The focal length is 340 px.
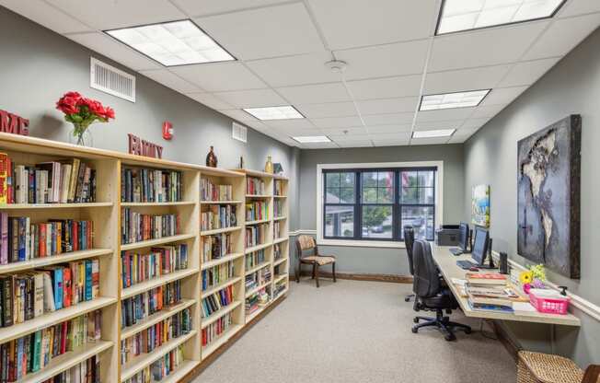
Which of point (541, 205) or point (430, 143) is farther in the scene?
point (430, 143)

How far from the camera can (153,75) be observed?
2752mm

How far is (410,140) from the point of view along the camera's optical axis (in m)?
5.71

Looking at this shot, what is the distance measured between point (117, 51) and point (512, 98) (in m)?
3.50

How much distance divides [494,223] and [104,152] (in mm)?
4114

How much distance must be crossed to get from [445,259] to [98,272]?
3.77m

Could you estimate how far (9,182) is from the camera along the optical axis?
1671 millimetres

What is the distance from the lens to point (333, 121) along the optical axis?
14.1 ft

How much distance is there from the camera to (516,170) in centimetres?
329

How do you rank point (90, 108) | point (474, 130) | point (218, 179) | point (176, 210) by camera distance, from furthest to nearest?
1. point (474, 130)
2. point (218, 179)
3. point (176, 210)
4. point (90, 108)

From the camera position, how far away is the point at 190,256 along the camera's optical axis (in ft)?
9.60

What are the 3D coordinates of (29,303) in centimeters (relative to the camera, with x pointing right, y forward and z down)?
(-138, 173, 57)

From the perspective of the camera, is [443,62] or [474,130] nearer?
[443,62]

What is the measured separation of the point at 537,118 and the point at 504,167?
938 millimetres

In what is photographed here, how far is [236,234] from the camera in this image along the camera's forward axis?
380 centimetres

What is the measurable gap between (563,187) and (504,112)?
5.53 ft

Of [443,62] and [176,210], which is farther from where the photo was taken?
[176,210]

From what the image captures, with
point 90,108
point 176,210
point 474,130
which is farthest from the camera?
point 474,130

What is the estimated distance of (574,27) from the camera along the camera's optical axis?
6.40 ft

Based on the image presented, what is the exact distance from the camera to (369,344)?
137 inches

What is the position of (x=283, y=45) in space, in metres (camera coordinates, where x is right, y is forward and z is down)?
(-0.10, 2.19, -0.94)

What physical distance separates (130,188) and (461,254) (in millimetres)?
4168

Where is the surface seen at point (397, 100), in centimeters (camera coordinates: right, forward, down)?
(97, 339, -91)
